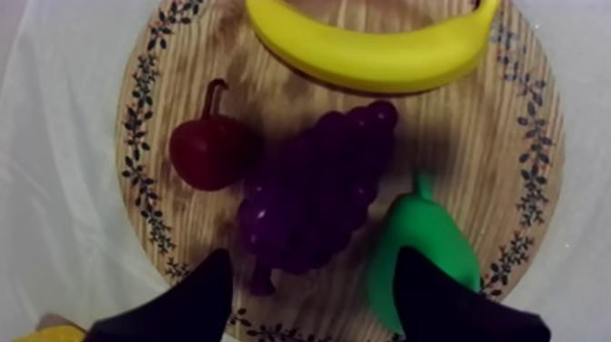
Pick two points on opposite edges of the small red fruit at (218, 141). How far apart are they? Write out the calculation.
True span ≈ 4.8 cm
Edge pixels: (190, 120), (249, 164)
Apparent span = √((249 - 190)² + (164 - 120)²) = 74 px
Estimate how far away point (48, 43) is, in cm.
27.2
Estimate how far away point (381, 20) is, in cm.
20.9
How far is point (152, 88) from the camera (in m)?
0.244
